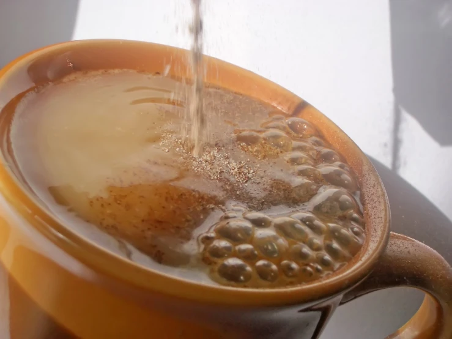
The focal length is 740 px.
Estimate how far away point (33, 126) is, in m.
0.148
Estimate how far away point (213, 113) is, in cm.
17.8
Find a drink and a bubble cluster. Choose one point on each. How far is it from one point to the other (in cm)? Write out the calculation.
Drink: pixel (183, 193), depth ≈ 14.4 cm
Bubble cluster: pixel (296, 228), depth ≈ 14.3 cm
Offset across the image ≈ 2.3 cm
Depth offset = 14.4 - 14.3 = 0.1 cm
Straight-line distance = sqrt(offset across the image^2 + depth offset^2) = sqrt(2.3^2 + 0.1^2) = 2.3 cm
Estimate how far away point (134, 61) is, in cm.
18.5
